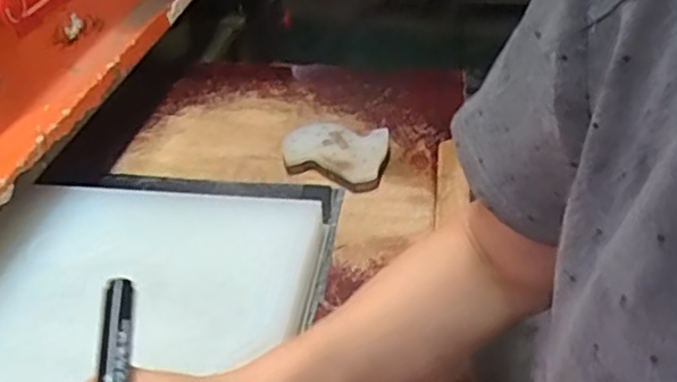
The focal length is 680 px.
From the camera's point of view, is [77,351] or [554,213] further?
[77,351]

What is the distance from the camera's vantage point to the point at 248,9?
1.141 metres

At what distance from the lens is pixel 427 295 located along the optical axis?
406 mm

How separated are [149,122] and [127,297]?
0.537 meters

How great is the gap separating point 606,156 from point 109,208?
45.9cm

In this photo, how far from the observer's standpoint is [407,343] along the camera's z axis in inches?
15.45

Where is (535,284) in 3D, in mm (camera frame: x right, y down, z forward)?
(117, 56, 406)

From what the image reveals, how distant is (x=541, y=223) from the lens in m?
0.354

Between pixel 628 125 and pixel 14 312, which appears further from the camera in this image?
pixel 14 312

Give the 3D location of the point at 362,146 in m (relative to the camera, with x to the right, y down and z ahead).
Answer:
(0.027, -0.049, 0.746)

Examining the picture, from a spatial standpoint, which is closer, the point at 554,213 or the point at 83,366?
the point at 554,213

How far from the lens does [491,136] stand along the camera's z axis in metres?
0.355

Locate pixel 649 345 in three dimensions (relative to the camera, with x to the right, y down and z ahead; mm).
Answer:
(120, 59, 263)

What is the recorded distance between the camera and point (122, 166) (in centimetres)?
77.1

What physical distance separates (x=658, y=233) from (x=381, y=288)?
189 millimetres

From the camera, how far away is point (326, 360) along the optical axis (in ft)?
1.219

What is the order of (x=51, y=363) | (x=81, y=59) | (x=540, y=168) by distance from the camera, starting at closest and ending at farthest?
(x=540, y=168), (x=51, y=363), (x=81, y=59)

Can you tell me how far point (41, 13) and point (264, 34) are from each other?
1.998ft

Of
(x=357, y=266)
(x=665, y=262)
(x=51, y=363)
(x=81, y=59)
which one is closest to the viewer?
(x=665, y=262)

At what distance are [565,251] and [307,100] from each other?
1.981 ft

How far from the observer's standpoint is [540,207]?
0.348 m

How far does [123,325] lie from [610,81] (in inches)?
9.42

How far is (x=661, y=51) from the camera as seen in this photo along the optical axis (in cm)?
24.7
